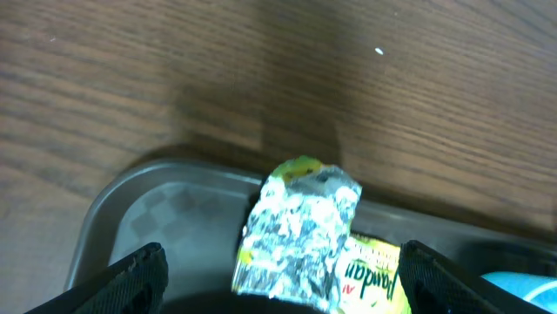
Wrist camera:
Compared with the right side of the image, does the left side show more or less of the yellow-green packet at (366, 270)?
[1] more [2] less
[2] less
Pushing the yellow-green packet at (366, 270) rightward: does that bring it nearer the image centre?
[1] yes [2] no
[2] no
